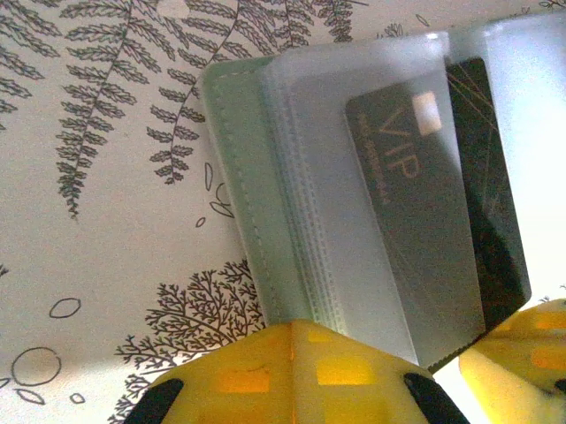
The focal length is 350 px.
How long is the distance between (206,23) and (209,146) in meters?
0.031

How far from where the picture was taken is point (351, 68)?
0.092 m

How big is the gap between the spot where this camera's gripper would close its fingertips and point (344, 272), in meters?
0.023

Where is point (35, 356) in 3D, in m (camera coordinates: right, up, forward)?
(-0.056, -0.032, 0.076)

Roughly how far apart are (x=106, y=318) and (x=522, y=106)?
0.147 metres

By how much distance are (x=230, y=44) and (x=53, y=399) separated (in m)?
0.095

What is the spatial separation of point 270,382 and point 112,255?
0.154ft

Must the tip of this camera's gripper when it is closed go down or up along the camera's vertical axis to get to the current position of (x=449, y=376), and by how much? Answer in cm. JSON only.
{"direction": "down", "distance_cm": 2.5}

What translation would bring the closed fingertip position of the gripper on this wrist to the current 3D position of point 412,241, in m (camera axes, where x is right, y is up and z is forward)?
(0.035, 0.026, 0.007)

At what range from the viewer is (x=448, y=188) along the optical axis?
4.15 inches

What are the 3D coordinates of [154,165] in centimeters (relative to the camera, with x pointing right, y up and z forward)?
(-3.2, 1.1, 8.3)

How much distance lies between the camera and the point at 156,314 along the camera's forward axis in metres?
0.085

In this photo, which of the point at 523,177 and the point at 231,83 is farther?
the point at 523,177

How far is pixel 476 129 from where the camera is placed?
110 mm

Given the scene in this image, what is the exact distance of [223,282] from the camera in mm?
91

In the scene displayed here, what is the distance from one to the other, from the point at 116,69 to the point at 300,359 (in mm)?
76

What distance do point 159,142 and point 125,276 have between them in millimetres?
33

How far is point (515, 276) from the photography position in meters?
0.118

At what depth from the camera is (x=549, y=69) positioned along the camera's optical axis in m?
0.129

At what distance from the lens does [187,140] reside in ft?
0.281

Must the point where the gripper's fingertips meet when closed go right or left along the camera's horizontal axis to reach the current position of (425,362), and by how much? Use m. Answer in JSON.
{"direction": "right", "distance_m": 0.041}

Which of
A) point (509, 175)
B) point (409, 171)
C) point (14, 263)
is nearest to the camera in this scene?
point (14, 263)

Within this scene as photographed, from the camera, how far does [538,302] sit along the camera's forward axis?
0.139 metres

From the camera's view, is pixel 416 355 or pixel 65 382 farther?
pixel 416 355

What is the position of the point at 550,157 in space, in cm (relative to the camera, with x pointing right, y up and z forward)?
(10.2, 2.1, 13.2)

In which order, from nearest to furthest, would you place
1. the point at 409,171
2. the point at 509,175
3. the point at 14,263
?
the point at 14,263 < the point at 409,171 < the point at 509,175

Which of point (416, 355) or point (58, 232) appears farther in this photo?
point (416, 355)
